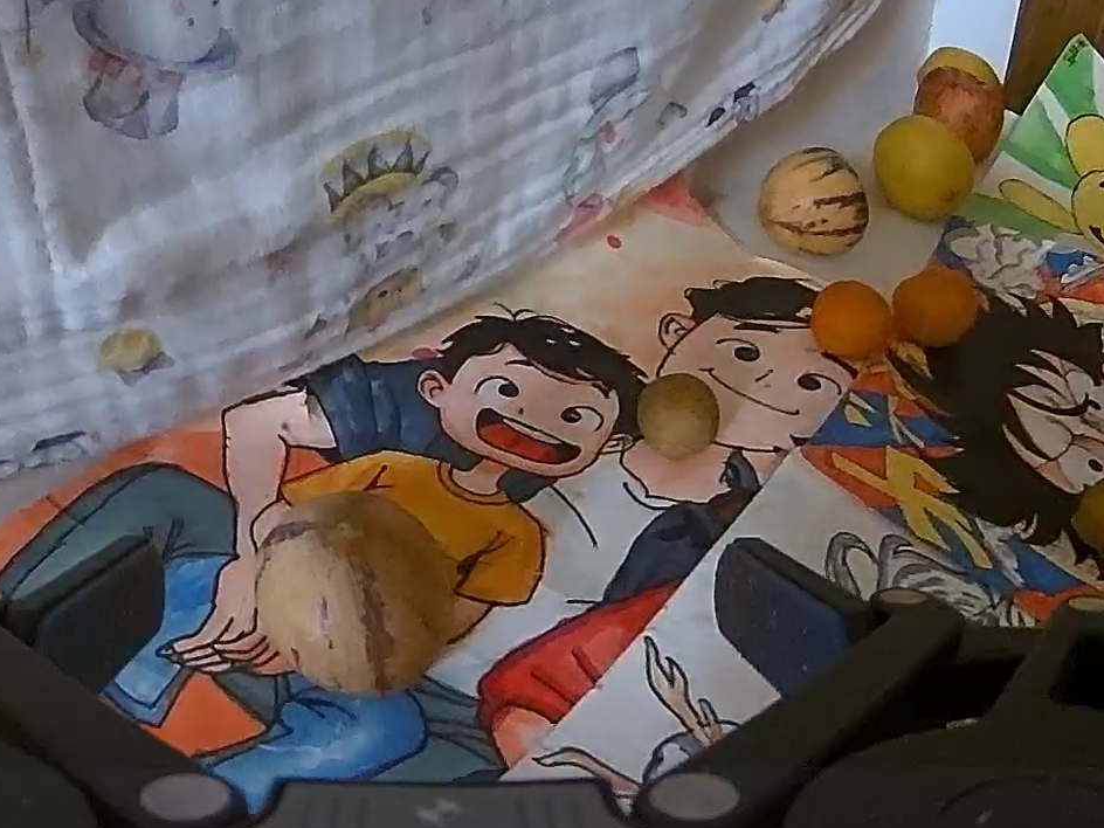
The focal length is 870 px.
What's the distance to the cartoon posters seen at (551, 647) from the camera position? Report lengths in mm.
Its depth is about 218 millimetres.
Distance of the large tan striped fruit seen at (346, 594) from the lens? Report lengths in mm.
189 millimetres or so.
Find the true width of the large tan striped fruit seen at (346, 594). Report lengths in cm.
Something like 4.9 centimetres.
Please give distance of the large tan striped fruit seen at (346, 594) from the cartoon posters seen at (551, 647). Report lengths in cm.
My estimate is 6.3 centimetres.
